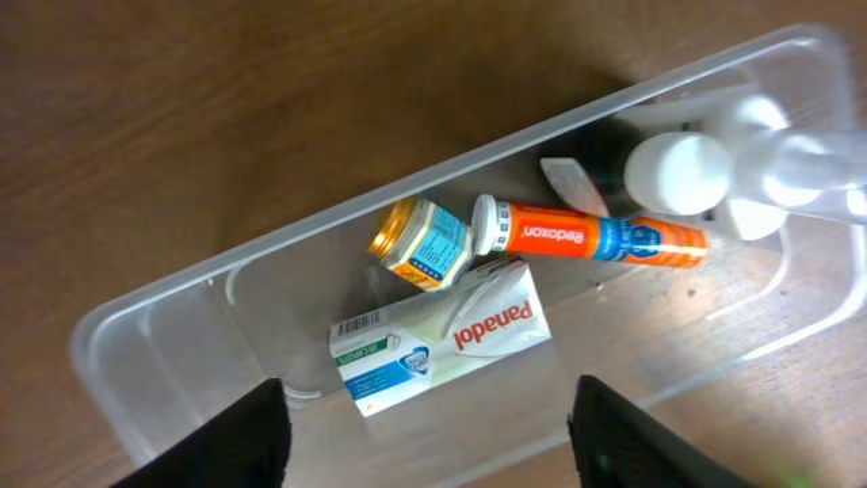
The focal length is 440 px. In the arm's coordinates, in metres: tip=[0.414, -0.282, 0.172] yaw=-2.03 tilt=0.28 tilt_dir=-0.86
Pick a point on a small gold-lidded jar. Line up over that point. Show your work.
Small gold-lidded jar: at (423, 237)
Where the gripper would land: (402, 258)
Gap right in the picture ≈ 0.010 m
Gap up in the picture ≈ 0.011 m
Picture right, in the arm's axes = (cos(yaw), sin(yaw)) = (cos(-2.03), sin(-2.03)) = (-0.443, -0.896)
Picture up, in the arm's axes = (-sin(yaw), cos(yaw)) = (0.896, -0.443)
Move = gap right * picture right + gap up * picture up = 0.010 * (-0.443, -0.896) + 0.011 * (0.896, -0.443) = (0.005, -0.014) m
Goal = tip + move = (0.414, -0.282) + (0.005, -0.014) = (0.419, -0.296) m
Length of the move = sqrt(0.005^2 + (-0.014)^2) = 0.015 m
Lined up to begin with (within 0.02 m)? 0.015 < 0.02, so yes
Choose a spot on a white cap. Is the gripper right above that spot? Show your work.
White cap: at (679, 163)
Where the gripper would land: (402, 258)
Gap right in the picture ≈ 0.094 m
Gap up in the picture ≈ 0.051 m
Picture right, in the arm's axes = (cos(yaw), sin(yaw)) = (cos(-2.03), sin(-2.03)) = (-0.443, -0.896)
Picture up, in the arm's axes = (-sin(yaw), cos(yaw)) = (0.896, -0.443)
Move = gap right * picture right + gap up * picture up = 0.094 * (-0.443, -0.896) + 0.051 * (0.896, -0.443) = (0.004, -0.107) m
Goal = tip + move = (0.414, -0.282) + (0.004, -0.107) = (0.418, -0.389) m
Length of the move = sqrt(0.004^2 + (-0.107)^2) = 0.107 m
Lined up (within 0.02 m)? 0.107 >= 0.02, so no
